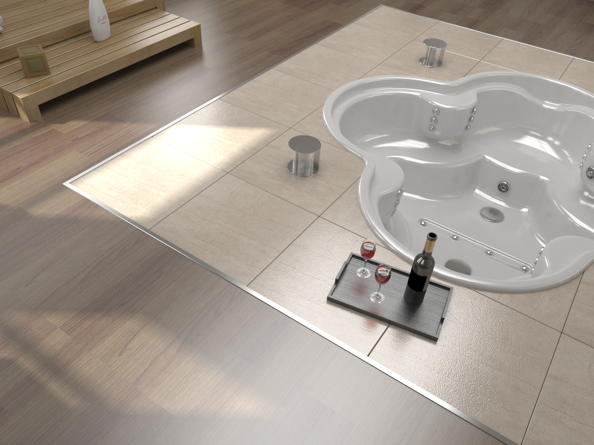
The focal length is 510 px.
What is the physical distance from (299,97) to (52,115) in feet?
4.33

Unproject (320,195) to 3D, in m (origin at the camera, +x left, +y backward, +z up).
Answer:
(-0.10, -2.28, 0.12)

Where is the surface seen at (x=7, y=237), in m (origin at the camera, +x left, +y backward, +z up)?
(1.12, -1.99, -0.06)

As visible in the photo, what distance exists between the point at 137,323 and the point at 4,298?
482 mm

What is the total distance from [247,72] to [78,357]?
2075mm

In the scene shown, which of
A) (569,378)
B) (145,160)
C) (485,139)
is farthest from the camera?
(485,139)

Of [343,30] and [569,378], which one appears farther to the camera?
[343,30]

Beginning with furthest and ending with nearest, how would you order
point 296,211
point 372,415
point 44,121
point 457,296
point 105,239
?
point 44,121, point 296,211, point 105,239, point 457,296, point 372,415

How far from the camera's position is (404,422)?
1506 mm

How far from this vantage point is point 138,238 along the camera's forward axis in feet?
6.64

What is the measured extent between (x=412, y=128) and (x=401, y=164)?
0.82 ft

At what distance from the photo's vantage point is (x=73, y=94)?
2839mm

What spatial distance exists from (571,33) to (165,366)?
3.86 meters

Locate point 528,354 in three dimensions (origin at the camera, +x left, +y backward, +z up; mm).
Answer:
(-766, -1704, -439)

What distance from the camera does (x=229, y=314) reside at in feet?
5.80

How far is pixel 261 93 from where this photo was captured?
9.69 ft

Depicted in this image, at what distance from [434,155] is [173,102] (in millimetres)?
1626

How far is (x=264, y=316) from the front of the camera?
177cm

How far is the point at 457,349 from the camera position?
1.71 metres

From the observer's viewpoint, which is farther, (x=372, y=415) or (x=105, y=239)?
(x=105, y=239)

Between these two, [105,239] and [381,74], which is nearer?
[105,239]

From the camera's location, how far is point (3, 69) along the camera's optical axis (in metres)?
2.72

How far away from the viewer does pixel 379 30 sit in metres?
3.74
